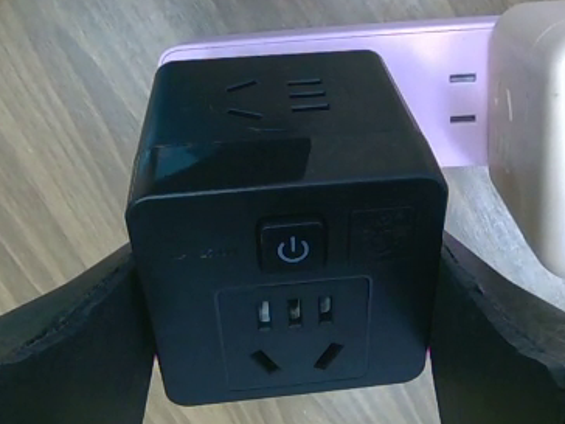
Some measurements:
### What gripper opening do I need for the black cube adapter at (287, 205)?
6 centimeters

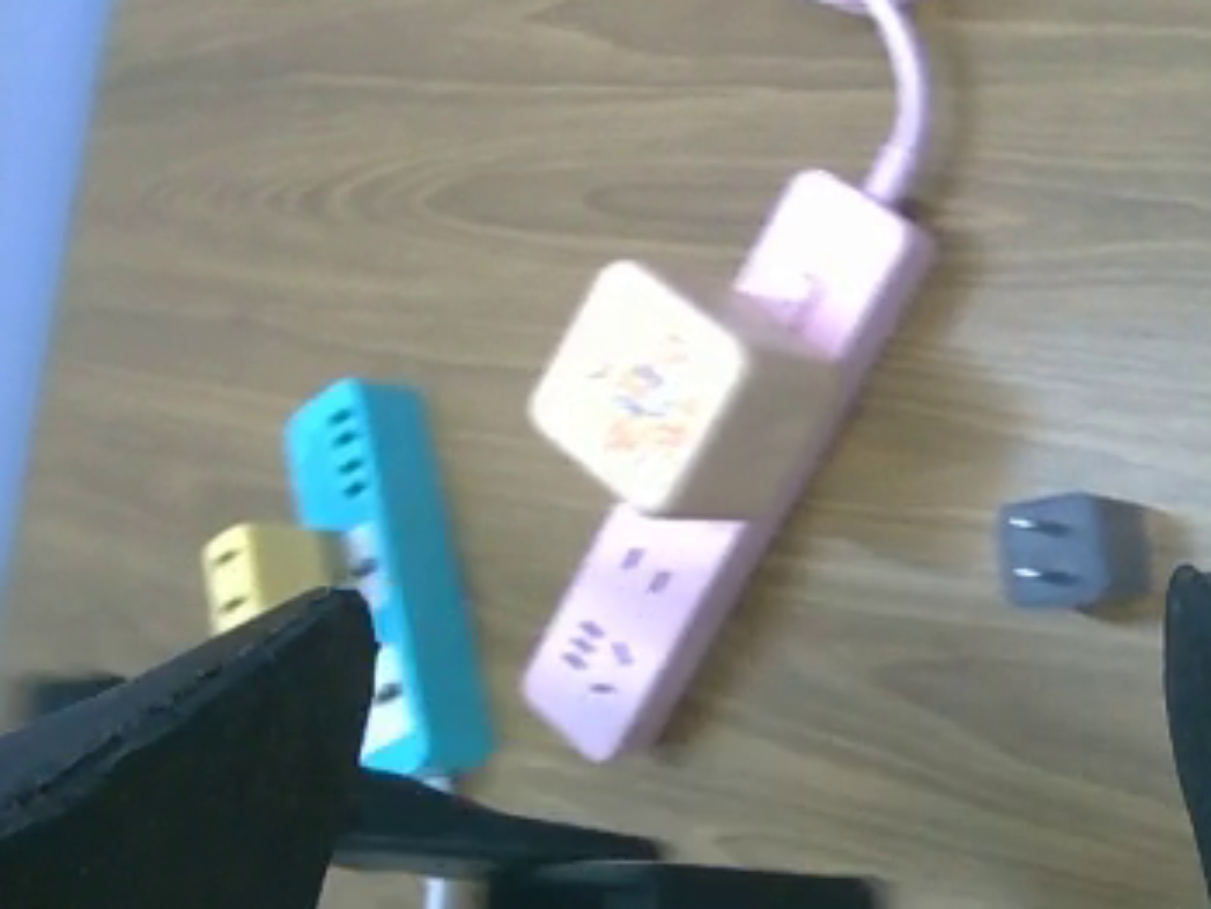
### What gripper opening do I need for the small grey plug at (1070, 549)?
3 centimeters

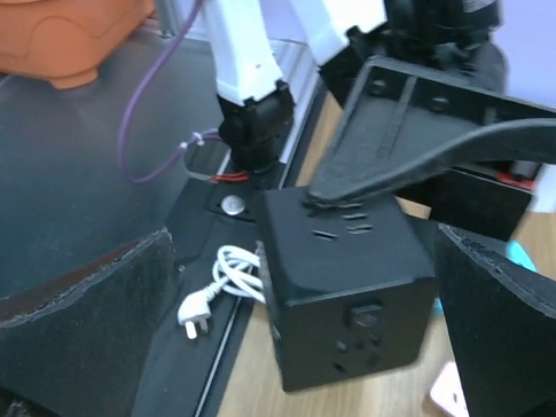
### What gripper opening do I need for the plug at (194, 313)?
3 centimeters

